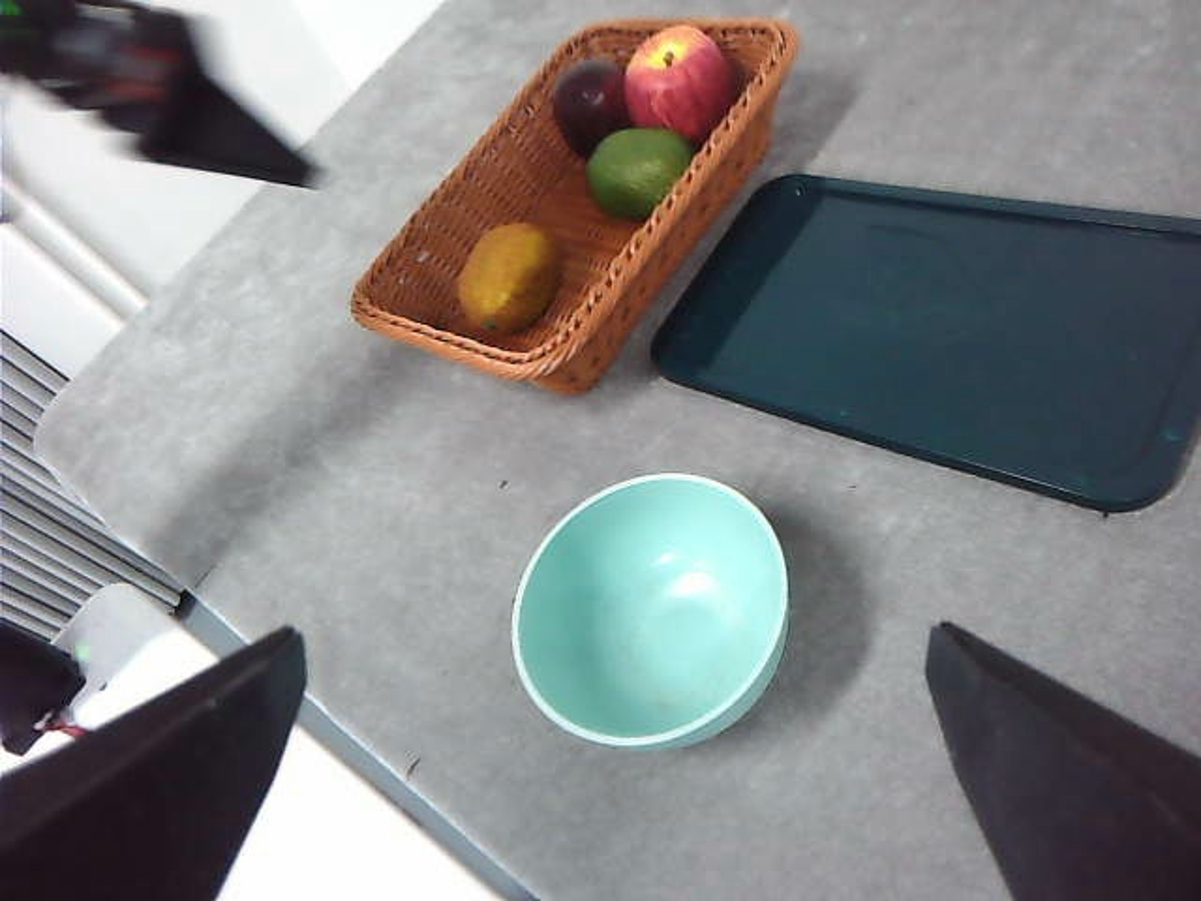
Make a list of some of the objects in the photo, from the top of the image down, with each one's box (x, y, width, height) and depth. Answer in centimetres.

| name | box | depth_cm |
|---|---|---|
| brown wicker basket | [353, 19, 446, 373] | 59.7 |
| red apple | [625, 26, 111, 119] | 51.5 |
| dark purple fruit | [552, 60, 79, 98] | 55.8 |
| dark green tray | [653, 176, 548, 336] | 39.9 |
| mint green bowl | [512, 475, 276, 274] | 39.8 |

